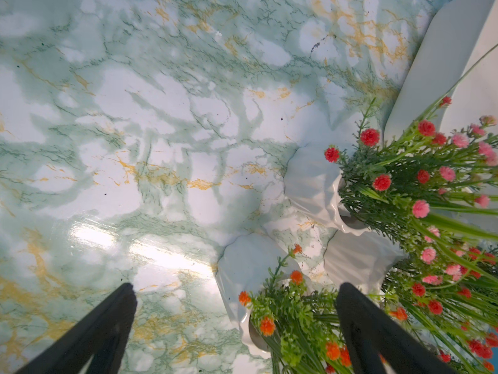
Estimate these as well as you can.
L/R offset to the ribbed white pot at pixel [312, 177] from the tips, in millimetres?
Approximately 86 mm to the right.
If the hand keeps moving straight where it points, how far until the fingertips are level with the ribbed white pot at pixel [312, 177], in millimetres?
It's 134 mm.
